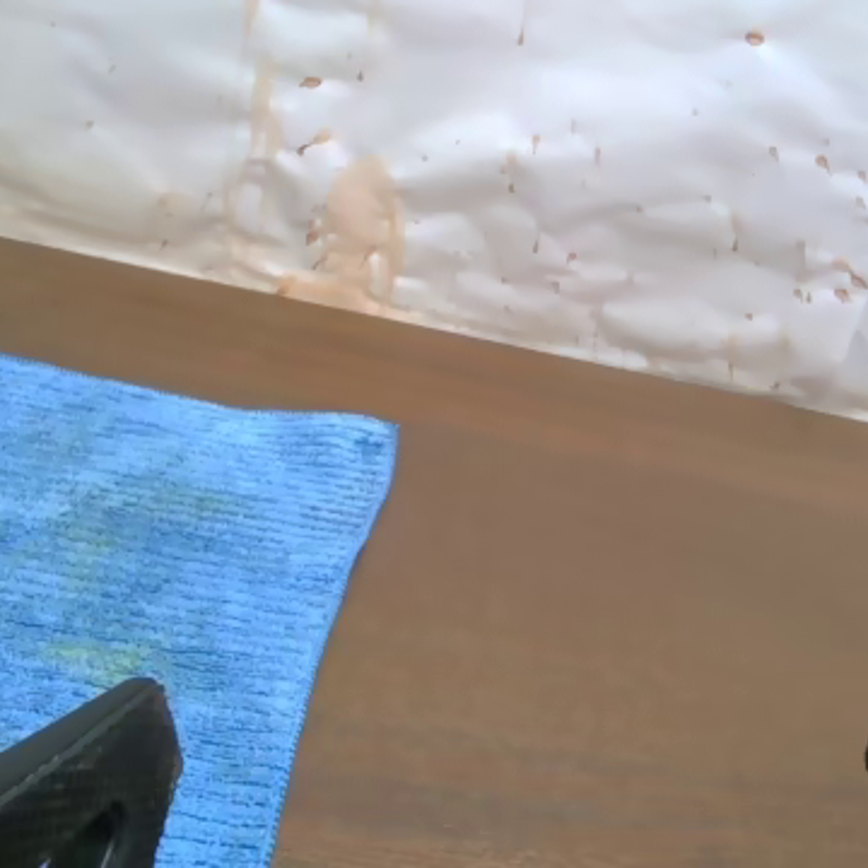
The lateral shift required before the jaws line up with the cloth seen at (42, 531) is 21.3 centimeters left.
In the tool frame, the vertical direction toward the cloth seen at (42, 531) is down.
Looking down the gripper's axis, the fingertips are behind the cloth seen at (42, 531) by 19.7 centimeters.
